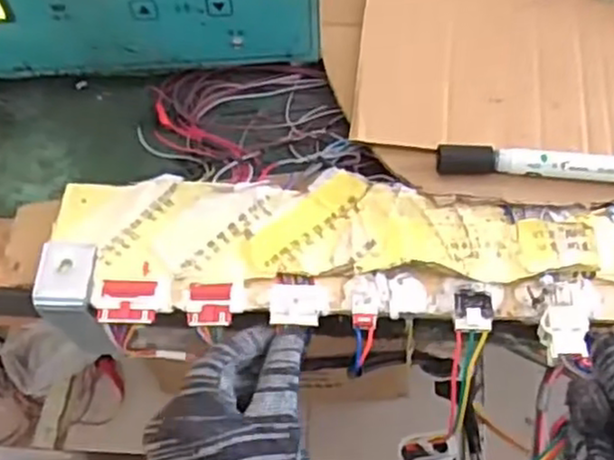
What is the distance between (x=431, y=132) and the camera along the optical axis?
1.505ft

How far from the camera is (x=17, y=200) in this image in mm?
478

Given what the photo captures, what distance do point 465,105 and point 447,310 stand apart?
0.485 ft

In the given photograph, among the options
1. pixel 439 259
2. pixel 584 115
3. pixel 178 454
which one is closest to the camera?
pixel 178 454

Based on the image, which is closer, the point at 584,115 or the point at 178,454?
the point at 178,454

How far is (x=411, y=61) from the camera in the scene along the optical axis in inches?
19.45

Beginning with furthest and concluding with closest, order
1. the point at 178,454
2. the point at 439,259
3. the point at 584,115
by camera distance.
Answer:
the point at 584,115 > the point at 439,259 > the point at 178,454

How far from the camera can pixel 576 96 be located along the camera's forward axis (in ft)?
1.549

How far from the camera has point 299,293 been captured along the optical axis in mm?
411

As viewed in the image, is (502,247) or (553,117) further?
(553,117)

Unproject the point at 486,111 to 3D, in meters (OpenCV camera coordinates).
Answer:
(0.120, -0.078, 0.464)

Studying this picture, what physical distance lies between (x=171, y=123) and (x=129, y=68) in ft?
0.152

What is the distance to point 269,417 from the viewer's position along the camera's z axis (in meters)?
0.372

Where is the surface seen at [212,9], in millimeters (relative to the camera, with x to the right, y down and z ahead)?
(-59, -141, 468)

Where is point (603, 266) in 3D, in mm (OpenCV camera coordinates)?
(177, 21, 408)

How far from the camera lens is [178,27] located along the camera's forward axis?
0.478 metres

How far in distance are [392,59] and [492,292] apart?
18.6cm

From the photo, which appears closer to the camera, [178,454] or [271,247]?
[178,454]

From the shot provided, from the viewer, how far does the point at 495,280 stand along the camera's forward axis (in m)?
0.407

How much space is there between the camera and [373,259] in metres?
0.417

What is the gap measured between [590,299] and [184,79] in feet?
1.030

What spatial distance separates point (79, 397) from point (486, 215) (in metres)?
0.706

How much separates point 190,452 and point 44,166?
23.6cm
